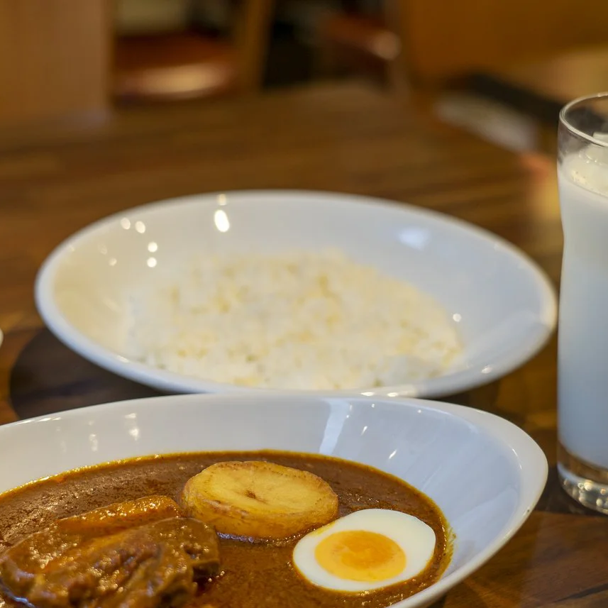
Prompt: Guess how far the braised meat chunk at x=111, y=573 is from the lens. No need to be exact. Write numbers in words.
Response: four hundred ninety-four millimetres

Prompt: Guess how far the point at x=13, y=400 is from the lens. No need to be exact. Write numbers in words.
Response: six hundred seventy-one millimetres

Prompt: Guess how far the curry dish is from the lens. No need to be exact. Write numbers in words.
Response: four hundred ninety-four millimetres

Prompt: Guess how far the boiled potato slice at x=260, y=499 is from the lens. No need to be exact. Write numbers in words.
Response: five hundred thirty-eight millimetres

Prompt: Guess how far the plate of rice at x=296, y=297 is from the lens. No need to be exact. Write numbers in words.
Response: seven hundred forty-six millimetres

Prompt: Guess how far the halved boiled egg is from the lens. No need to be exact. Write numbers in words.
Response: five hundred twenty-two millimetres

